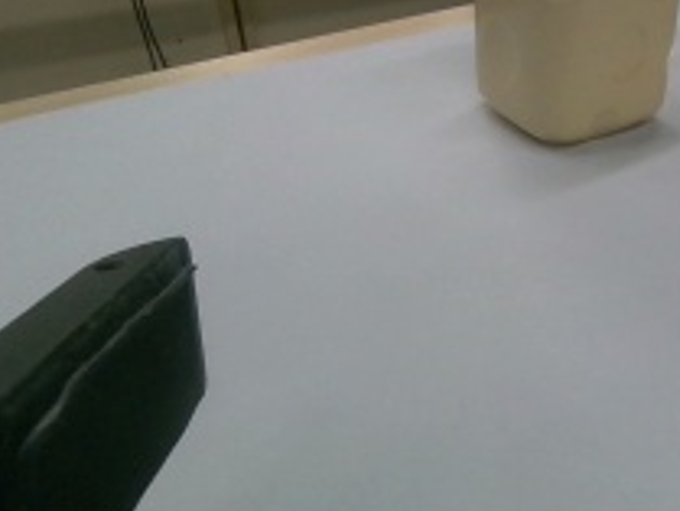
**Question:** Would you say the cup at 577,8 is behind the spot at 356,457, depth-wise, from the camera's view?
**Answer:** yes

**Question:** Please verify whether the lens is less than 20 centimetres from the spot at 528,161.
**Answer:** no

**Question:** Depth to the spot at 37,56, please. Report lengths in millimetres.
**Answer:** Around 1401 millimetres.

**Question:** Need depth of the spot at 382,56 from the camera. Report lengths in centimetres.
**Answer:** Approximately 45.8 centimetres.

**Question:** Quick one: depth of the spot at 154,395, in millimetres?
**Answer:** 86 millimetres or so.

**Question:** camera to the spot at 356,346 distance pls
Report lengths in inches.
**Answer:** 9.6 inches or so.

